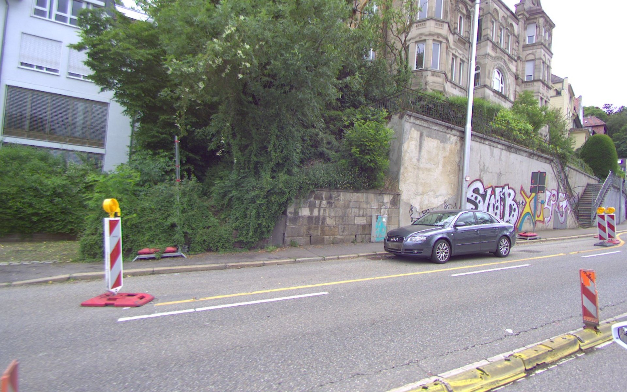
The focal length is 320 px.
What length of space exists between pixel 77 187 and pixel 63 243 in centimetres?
351

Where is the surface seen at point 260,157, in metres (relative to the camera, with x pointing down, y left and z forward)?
(-1.25, 1.77, 10.19)

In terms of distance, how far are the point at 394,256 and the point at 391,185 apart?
3618 millimetres

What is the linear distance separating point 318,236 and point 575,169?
86.3 feet

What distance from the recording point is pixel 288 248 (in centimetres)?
976

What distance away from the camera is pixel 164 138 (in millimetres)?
14205

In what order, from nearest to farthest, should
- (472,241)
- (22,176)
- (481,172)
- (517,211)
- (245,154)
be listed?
(472,241), (245,154), (22,176), (481,172), (517,211)

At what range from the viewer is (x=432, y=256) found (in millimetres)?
8425

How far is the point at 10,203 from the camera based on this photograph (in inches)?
421

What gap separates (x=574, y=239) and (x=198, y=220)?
1582 cm

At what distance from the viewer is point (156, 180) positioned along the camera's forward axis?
37.8 feet

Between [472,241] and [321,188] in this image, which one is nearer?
[472,241]

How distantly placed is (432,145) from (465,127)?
198cm

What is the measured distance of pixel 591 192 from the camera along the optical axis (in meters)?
26.3

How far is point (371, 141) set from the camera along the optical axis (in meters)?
11.1

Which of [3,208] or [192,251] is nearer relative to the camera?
[192,251]

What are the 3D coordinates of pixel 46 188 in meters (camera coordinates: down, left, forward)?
(-0.33, 9.44, 11.26)

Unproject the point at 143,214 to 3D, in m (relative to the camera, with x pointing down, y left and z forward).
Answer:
(0.41, 4.53, 8.47)

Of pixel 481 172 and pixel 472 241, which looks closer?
pixel 472 241

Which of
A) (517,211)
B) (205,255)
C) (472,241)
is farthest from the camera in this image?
(517,211)

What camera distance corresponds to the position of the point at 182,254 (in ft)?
27.3

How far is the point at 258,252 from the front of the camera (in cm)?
914

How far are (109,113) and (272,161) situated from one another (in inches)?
551
